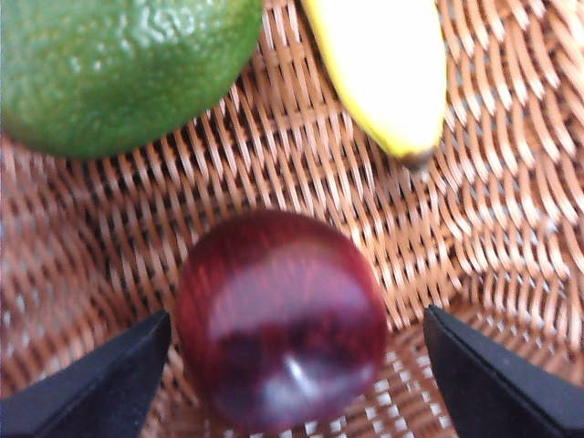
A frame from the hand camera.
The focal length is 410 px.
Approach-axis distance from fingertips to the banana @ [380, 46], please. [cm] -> about 2.6 centimeters
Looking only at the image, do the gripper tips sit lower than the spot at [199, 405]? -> no
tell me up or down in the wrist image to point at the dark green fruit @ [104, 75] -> up
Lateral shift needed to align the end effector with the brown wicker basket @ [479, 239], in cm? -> right 6.8 centimeters
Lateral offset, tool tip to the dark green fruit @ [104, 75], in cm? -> left 4.9 centimeters
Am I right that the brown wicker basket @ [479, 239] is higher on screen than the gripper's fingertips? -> yes
